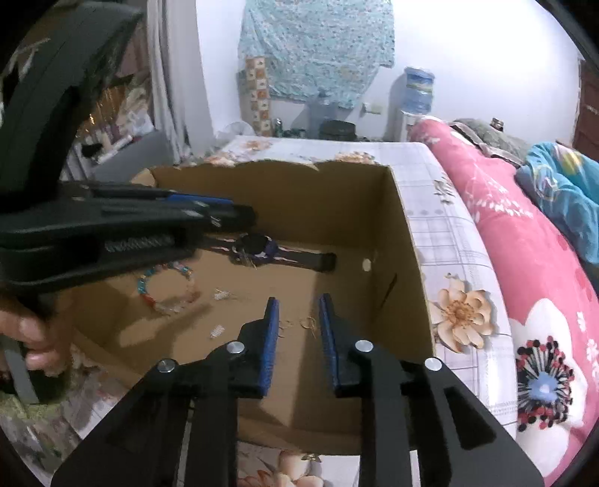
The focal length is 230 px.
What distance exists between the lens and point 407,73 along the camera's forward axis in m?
1.224

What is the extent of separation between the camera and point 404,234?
139 mm

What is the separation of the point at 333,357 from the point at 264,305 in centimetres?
15.8

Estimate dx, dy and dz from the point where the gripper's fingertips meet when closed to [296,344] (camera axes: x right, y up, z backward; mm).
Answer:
(-1, -51, -67)

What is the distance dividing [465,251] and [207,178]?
1.086ft

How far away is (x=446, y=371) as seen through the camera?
61 millimetres

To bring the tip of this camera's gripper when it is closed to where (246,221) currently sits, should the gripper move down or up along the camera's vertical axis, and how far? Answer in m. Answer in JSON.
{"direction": "up", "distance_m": 0.053}

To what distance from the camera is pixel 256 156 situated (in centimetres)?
51.7

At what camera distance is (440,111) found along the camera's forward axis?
4.540ft

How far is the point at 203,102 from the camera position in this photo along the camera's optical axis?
1379 millimetres

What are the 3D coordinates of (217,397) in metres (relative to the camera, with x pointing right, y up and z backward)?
(-0.023, -0.042, -0.053)

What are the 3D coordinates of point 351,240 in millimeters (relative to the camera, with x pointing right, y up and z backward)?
(64, 9, -267)

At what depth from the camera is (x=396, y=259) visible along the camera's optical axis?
15.1cm

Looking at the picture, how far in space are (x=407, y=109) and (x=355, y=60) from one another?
59.2cm

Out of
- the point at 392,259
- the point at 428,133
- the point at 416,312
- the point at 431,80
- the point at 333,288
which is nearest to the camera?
the point at 416,312

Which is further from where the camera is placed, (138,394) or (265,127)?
(265,127)

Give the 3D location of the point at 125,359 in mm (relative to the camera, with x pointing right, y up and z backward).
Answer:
(-186, -121, -177)

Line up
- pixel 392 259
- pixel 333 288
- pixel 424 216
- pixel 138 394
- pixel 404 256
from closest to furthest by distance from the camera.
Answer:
pixel 138 394 → pixel 404 256 → pixel 392 259 → pixel 333 288 → pixel 424 216

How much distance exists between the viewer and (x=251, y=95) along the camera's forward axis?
1621 millimetres

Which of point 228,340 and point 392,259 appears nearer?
point 392,259

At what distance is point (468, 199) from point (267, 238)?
36.4 cm

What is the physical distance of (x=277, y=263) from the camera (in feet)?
0.870

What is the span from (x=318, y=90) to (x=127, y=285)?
6.595 ft

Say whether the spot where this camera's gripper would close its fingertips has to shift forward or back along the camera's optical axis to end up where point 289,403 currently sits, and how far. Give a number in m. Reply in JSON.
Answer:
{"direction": "forward", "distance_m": 0.029}

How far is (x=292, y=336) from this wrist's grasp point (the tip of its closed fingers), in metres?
0.086

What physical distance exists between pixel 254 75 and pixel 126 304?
1932 mm

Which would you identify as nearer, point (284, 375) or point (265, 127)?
point (284, 375)
